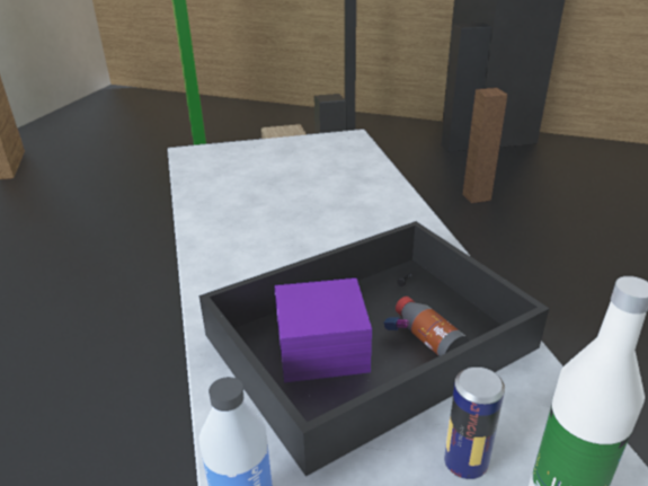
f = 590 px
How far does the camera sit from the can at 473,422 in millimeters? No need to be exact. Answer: roughly 606 mm
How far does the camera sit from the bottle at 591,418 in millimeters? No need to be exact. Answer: roughly 507 mm
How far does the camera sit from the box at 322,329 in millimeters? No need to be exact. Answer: roughly 768 mm
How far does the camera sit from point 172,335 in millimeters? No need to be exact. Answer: roughly 2249 mm
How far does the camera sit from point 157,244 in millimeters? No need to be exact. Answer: roughly 2815 mm
